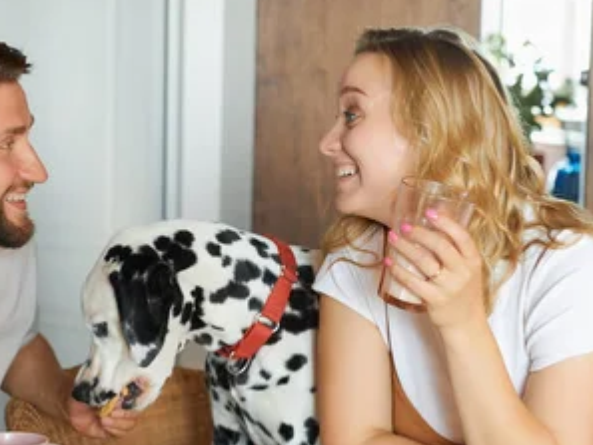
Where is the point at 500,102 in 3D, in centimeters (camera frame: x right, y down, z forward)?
(27, -16, 188)

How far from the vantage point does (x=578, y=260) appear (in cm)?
178

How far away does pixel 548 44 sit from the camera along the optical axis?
4.05 m

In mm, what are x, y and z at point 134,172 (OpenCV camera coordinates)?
(-475, -147, 4052)

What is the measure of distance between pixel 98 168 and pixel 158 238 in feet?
7.08

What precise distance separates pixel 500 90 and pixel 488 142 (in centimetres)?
9

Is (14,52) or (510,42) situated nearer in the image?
(14,52)

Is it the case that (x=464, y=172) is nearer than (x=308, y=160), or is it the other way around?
(x=464, y=172)

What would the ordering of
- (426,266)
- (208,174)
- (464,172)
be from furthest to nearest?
(208,174)
(464,172)
(426,266)

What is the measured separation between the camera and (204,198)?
3.82 m

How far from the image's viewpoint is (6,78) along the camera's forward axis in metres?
2.00

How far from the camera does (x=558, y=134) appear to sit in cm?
417

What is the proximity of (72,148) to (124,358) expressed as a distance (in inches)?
86.0

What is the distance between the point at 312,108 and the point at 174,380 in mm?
1771

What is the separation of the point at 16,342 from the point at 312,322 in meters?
0.47

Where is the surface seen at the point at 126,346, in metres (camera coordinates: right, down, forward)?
(-0.24, 0.18, 1.97)

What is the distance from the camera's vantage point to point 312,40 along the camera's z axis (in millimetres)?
3883

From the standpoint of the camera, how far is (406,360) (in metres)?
1.84

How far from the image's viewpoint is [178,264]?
1.97 meters

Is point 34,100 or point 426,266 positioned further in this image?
point 34,100

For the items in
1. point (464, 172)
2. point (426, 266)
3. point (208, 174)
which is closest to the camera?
point (426, 266)

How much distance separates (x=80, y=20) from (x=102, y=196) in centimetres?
52

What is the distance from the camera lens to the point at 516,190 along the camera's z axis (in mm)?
1873
